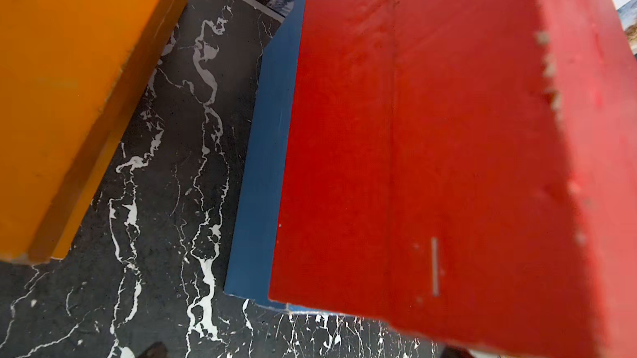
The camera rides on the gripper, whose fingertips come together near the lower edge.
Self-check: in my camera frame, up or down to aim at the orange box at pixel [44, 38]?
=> up
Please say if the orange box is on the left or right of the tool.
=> left
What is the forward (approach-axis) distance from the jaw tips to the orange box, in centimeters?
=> 5.9
